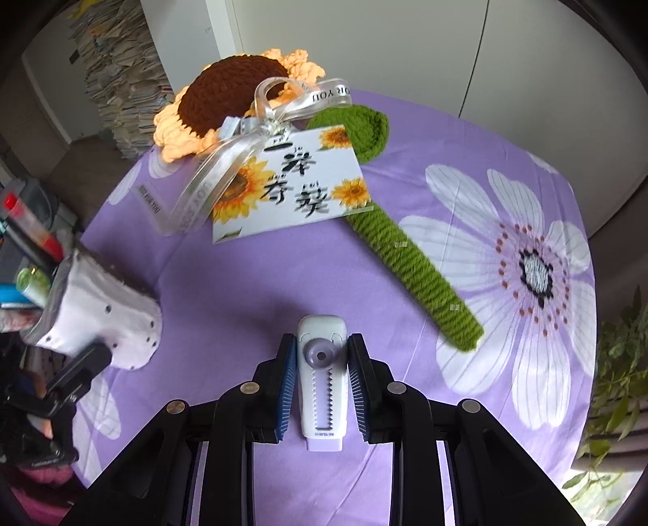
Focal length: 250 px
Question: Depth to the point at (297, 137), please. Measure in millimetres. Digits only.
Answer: 177

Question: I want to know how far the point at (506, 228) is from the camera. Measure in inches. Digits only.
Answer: 6.8

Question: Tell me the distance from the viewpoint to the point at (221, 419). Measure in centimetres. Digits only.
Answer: 6.3

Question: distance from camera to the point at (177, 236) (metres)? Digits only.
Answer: 0.187

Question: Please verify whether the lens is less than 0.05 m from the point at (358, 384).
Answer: No.

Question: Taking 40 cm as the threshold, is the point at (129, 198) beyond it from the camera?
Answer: No.

